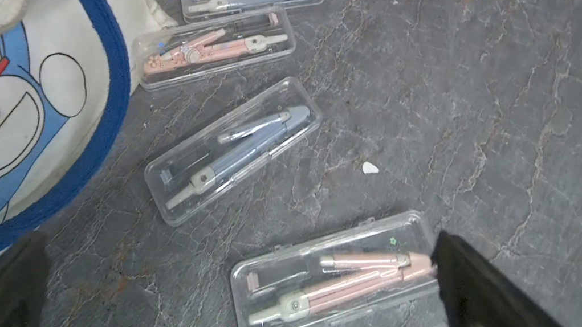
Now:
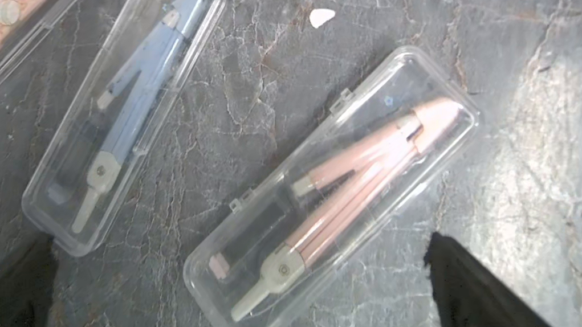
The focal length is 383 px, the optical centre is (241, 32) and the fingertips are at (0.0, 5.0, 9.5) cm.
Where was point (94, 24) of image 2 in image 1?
[230, 91]
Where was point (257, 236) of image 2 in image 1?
[284, 276]
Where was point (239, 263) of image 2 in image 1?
[265, 287]
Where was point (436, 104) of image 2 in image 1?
[423, 257]
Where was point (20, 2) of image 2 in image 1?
[201, 53]
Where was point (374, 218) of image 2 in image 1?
[362, 303]
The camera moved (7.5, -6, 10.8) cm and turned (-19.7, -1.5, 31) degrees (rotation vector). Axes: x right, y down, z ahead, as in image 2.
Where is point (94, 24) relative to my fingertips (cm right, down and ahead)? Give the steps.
Match in image 1: (230, 91)
Lens distortion: small
Corrected for the turn = (230, 91) rotated by (19.7, 1.5, -31) degrees = (236, -41)
Parallax in x = 236 − 94 = 142 px
Pixels from centre = 236 − 241 = -5 px
Depth = (focal length × move right − pixels from centre × move ahead) ÷ parallax = (383 × 7.5 − (-5) × 10.8) ÷ 142 = (2872.5 − (-54)) ÷ 142 = 2926.5 ÷ 142 = 20.6 cm
Right of the camera = (x − centre x) × depth ÷ focal length = (94 − 241) × 20.6 ÷ 383 = -7.9 cm
Down from the camera = (y − centre y) × depth ÷ focal length = (24 − 32) × 20.6 ÷ 383 = -0.4 cm
Offset = (right, down, depth) − fingertips = (-7.9, -0.4, 20.6) − (0.0, 5.0, 9.5) = (-7.9, -5.4, 11.1) cm
Would closing now pinch that exact spot? no
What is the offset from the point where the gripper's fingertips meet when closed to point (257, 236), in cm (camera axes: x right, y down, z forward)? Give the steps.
Match in image 1: (284, 276)
Lens distortion: small
Corrected for the turn = (284, 276) rotated by (19.7, 1.5, -31) degrees = (361, 75)
Parallax in y = 75 − 236 = -161 px
Pixels from centre = 75 − 32 = 43 px
Depth = (focal length × move down − pixels from centre × move ahead) ÷ parallax = (383 × (-6) − 43 × 10.8) ÷ (-161) = (-2298 − 464.4) ÷ (-161) = -2762.4 ÷ (-161) = 17.2 cm
Right of the camera ≈ 0.7 cm
Down from the camera ≈ 8.5 cm
Offset = (right, down, depth) − fingertips = (0.7, 8.5, 17.2) − (0.0, 5.0, 9.5) = (0.7, 3.5, 7.7) cm
Would closing now pinch that exact spot? no
